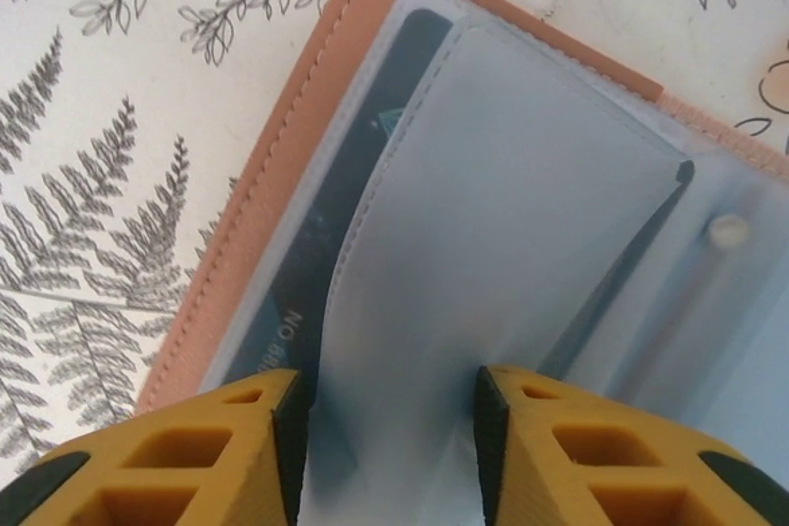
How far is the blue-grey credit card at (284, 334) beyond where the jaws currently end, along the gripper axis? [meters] 0.012 meters more.
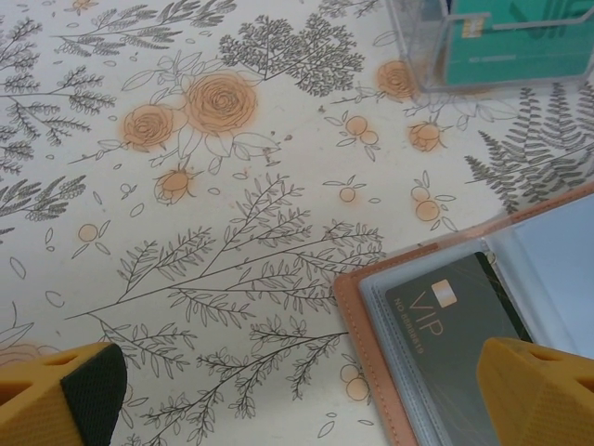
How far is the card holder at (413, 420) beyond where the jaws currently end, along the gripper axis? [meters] 0.038 meters more.
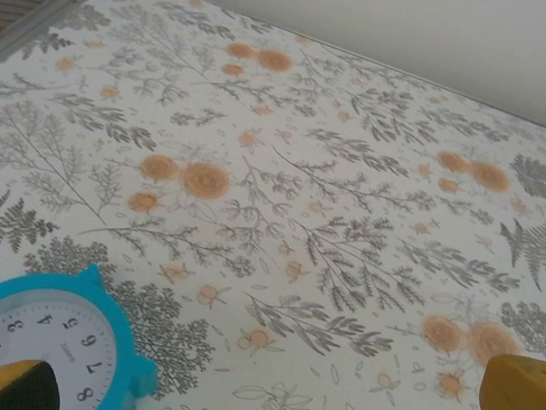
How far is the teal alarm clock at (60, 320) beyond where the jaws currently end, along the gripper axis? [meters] 0.134 meters more.
